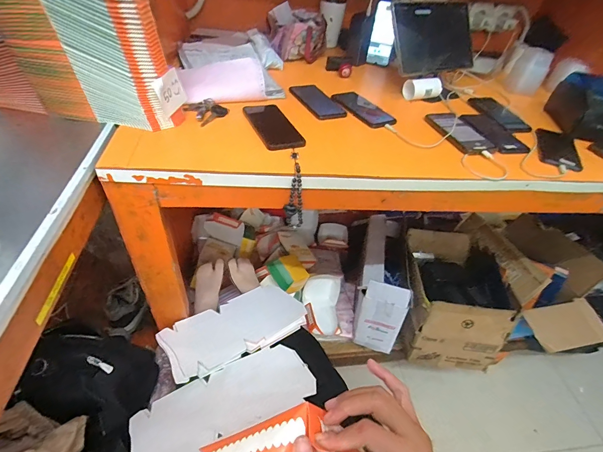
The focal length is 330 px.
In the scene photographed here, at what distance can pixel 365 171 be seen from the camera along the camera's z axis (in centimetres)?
74.8

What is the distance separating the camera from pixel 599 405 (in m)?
1.138

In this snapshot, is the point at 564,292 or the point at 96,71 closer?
the point at 96,71

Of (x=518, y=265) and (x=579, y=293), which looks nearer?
(x=518, y=265)

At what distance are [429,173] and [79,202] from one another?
628 millimetres

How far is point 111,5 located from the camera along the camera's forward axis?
456 mm

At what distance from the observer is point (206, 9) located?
104.8 centimetres

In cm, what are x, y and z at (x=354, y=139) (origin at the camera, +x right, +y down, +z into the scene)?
(11.8, -19.3, 73.1)

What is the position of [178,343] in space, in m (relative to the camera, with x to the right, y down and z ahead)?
(-0.275, 0.261, 0.731)

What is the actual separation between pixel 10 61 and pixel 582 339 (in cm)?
158.7

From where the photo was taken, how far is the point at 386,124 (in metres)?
0.727

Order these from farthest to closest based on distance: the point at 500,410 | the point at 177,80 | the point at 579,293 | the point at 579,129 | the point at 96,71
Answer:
the point at 579,293 > the point at 500,410 > the point at 579,129 > the point at 177,80 > the point at 96,71

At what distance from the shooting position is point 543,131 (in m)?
0.815

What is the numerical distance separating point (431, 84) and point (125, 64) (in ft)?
2.266

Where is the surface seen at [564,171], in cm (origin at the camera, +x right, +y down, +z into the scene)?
(52.5, -10.8, 65.4)

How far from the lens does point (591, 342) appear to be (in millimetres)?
1006

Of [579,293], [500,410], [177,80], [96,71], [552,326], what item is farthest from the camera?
[579,293]

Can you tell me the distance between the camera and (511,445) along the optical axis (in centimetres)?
108.4

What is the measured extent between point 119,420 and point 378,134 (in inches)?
29.94

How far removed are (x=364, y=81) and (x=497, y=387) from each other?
3.839ft

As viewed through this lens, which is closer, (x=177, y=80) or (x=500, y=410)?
(x=177, y=80)

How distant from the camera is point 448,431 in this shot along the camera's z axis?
1102mm

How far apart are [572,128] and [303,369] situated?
92.2 cm
